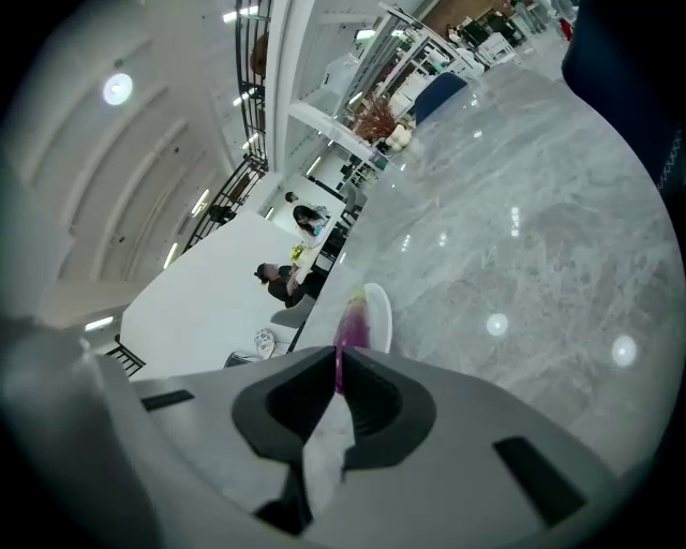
### Between the spot at (482, 306) and the spot at (371, 149), what's closest to the camera? Answer in JSON.
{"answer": "spot at (482, 306)"}

### Could you check which is nearer to the camera, the spot at (215, 305) or the spot at (367, 228)? Answer in JSON.
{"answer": "spot at (367, 228)"}

### Is the spot at (212, 265) nearer the camera than the spot at (317, 234) is? Answer in JSON.
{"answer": false}

### Under 8.9 cm from the camera, the spot at (448, 234)? Answer in JSON.
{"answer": false}

